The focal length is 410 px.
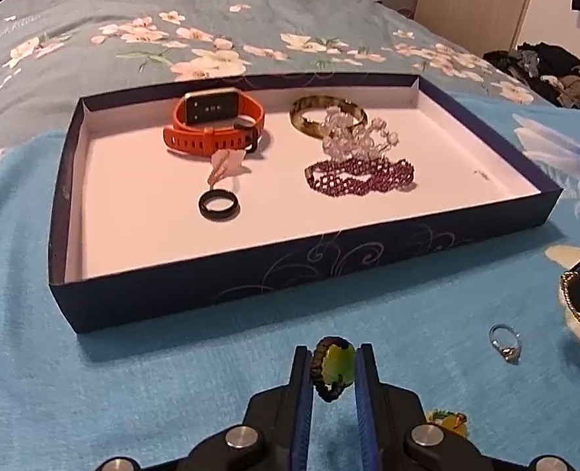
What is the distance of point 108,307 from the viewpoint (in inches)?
6.09

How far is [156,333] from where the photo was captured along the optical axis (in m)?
0.164

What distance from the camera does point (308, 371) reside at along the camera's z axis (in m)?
0.107

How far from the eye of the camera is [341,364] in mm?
123

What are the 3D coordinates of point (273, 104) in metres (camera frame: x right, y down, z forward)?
(-0.014, -0.105, 0.317)

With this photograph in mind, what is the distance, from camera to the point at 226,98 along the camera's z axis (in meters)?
0.288

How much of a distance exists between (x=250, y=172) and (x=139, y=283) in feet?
0.400

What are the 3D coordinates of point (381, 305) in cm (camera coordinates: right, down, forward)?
(4.3, 3.3, 18.6)

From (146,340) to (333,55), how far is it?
28.28 inches

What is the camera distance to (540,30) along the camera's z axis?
1495 mm

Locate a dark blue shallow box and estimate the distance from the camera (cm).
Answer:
[261, 285], 18.0 cm

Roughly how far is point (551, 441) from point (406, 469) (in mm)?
117

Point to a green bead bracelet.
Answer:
(335, 369)

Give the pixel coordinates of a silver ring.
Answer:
(505, 343)

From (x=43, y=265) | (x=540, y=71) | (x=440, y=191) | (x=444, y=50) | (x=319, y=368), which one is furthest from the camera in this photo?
(x=540, y=71)

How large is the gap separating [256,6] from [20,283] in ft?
3.571

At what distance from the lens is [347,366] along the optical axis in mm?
123

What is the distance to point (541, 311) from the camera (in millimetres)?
188

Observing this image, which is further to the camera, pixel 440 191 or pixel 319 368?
pixel 440 191
